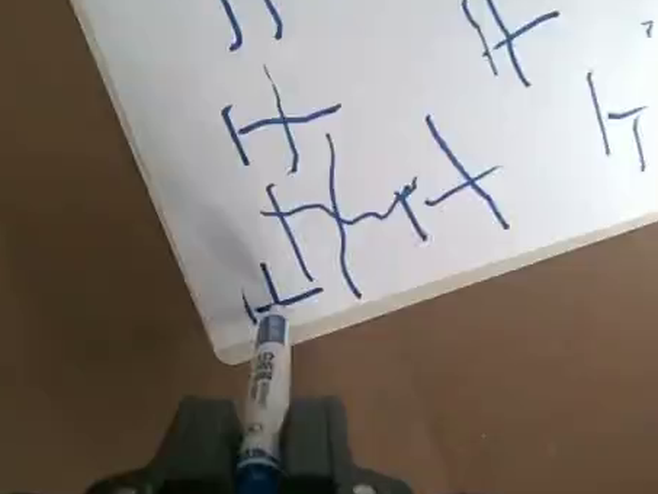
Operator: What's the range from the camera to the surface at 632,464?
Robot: It's roughly 33.1 centimeters from the lens.
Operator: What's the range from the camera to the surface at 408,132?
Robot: It's roughly 27.0 centimeters from the lens.
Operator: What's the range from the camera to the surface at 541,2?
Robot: It's roughly 26.2 centimeters from the lens.
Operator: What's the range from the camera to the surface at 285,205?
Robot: It's roughly 27.2 centimeters from the lens.
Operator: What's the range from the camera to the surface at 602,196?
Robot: It's roughly 28.8 centimeters from the lens.
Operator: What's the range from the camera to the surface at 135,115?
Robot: It's roughly 25.5 centimeters from the lens.
